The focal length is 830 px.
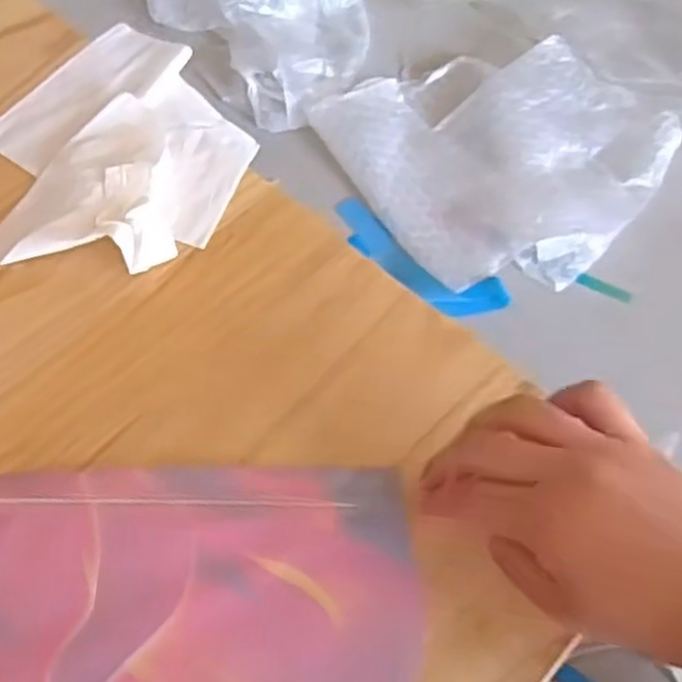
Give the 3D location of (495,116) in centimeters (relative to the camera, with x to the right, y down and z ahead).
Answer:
(21.4, -33.2, 124.9)

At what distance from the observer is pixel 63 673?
40.8 centimetres

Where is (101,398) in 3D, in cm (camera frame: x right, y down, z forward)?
(-14.3, 3.4, 47.8)

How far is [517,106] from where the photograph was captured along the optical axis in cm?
125.9

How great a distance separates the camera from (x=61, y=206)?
0.52 m

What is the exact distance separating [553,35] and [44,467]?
3.724 feet

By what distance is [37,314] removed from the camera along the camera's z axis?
1.608 feet

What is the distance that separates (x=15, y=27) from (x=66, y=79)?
0.08m

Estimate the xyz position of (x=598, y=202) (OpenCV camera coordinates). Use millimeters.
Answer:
(337, -195, 1210)

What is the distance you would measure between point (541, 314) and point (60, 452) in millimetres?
845

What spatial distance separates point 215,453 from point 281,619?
95 mm

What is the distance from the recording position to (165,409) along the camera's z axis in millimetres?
483

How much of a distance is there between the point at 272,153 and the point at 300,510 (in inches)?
34.06

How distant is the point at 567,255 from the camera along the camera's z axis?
3.898 feet

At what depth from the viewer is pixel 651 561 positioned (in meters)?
0.39

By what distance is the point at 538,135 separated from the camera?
1251mm

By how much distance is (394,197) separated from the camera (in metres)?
1.20

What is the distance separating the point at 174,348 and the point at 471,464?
7.20 inches
